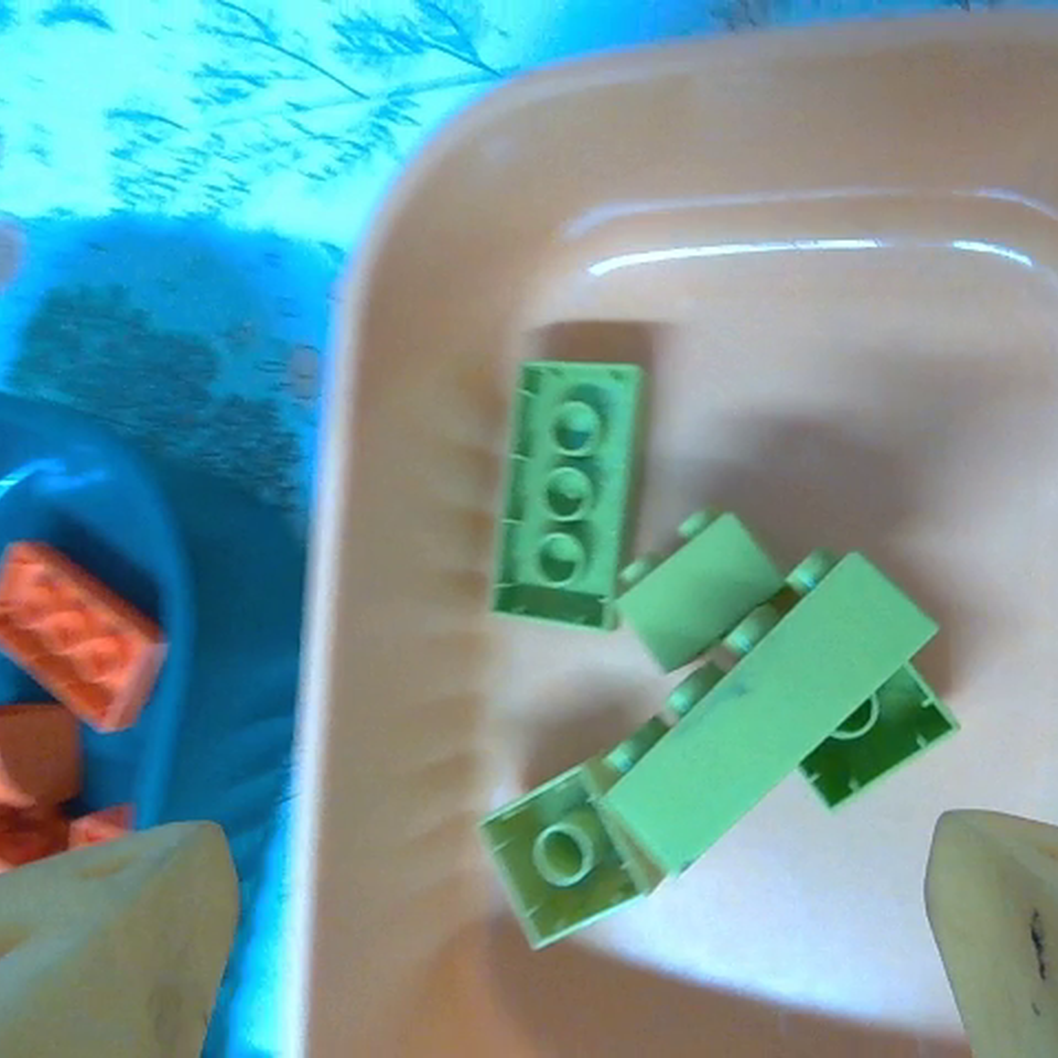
**If the long green brick seen at (856,629) shifted slightly left in the frame, would the horizontal distance between the long green brick seen at (856,629) and the small green brick seen at (688,596) shrink?**
yes

**With the camera turning leftward, would whatever is at the centre of the current view leave the shot later or earlier than the small green brick seen at (688,596)?**
later

